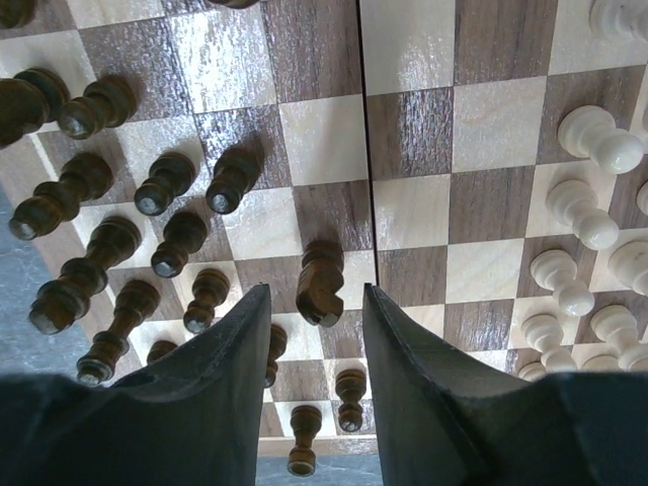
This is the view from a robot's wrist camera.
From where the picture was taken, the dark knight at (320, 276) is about 0.16 m away.
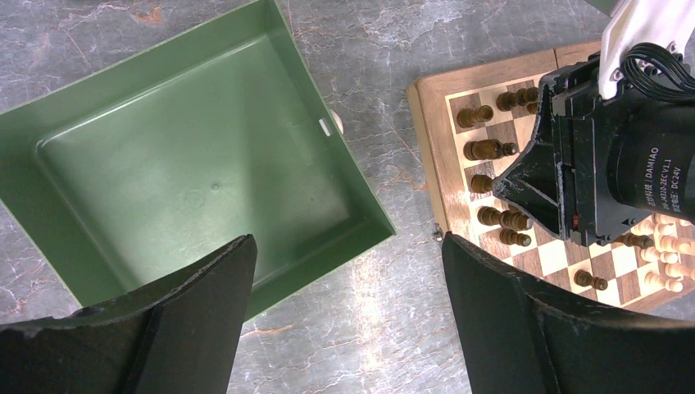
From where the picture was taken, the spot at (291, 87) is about 0.29 m away.
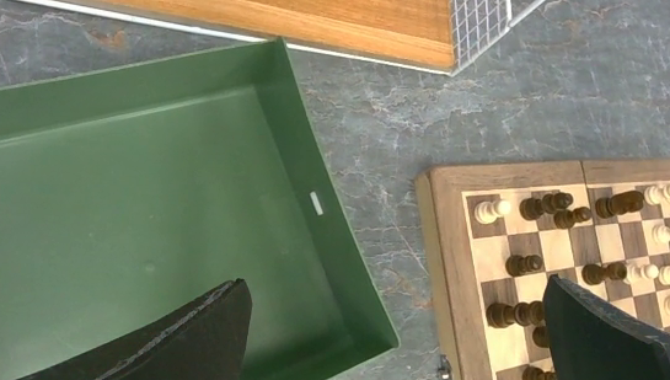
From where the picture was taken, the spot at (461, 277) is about 0.35 m away.
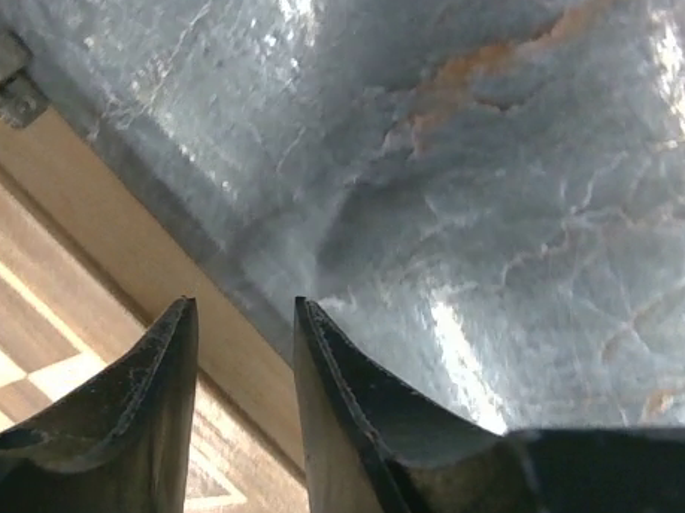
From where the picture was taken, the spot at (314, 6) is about 0.11 m away.
